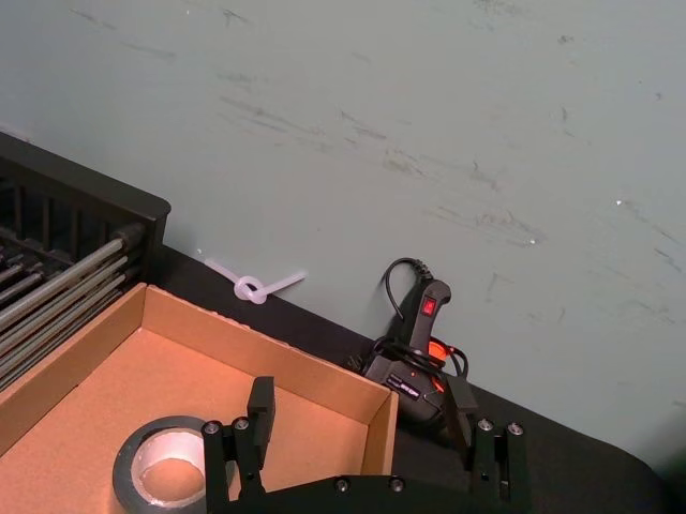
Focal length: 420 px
Tell me the distance from the camera to the silver tape near (165, 475). A rough figure will do. Answer: 235 millimetres
What's the distance from my viewpoint to the spot at (418, 203)? A rough figure will do. Answer: 334 millimetres
The spot at (644, 470) and the silver tape near (165, 475): distance? A rough figure will do. Answer: 401 millimetres
distance from camera to the spot at (629, 34)? A rough figure will do. Answer: 255 millimetres
For the spot at (363, 471) and the spot at (359, 231), whose distance to the camera is larger? Answer: the spot at (359, 231)
